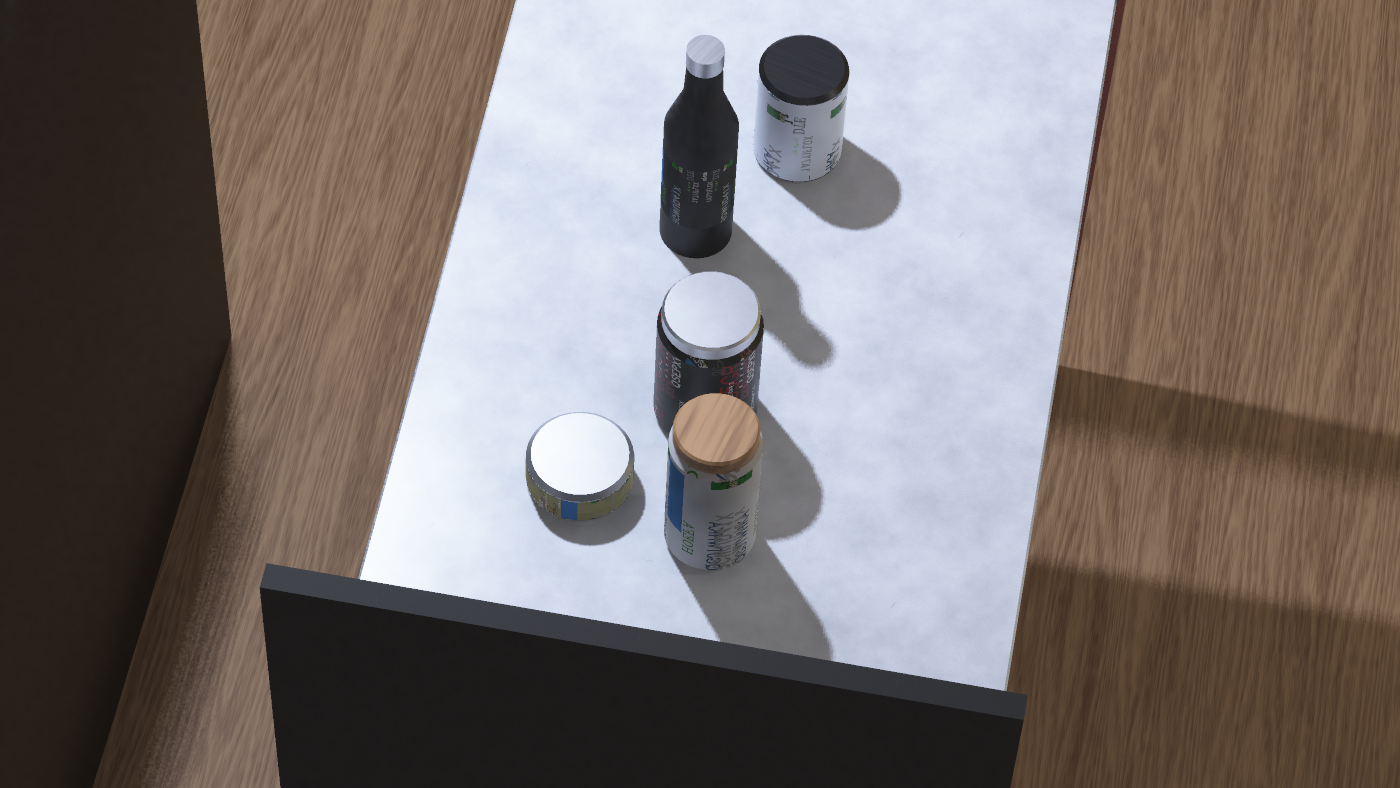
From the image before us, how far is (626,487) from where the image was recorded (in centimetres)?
315.4

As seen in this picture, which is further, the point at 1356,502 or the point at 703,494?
the point at 1356,502

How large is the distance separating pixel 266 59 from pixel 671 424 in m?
1.33

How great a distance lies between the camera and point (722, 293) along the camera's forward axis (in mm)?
3123

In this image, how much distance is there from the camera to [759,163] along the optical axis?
3362 millimetres

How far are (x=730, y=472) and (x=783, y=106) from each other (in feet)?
1.27

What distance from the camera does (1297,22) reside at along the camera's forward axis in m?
4.46

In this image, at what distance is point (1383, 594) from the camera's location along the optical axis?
4037 mm

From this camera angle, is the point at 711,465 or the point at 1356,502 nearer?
the point at 711,465

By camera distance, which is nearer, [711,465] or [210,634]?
[711,465]

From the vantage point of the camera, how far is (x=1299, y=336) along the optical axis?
4.22m

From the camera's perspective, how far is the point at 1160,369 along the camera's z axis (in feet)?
13.73

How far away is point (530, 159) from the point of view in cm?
336.2

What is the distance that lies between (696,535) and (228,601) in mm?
1011

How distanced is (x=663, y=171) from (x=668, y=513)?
307 millimetres

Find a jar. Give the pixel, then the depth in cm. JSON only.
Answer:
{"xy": [707, 343], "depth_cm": 309.5}

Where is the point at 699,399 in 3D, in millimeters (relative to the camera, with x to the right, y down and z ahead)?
(0, 4, 3047)

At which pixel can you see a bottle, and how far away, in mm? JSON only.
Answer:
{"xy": [699, 157], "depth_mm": 3200}

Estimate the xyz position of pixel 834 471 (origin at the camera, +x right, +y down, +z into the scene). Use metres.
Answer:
(0.106, 0.061, 3.194)
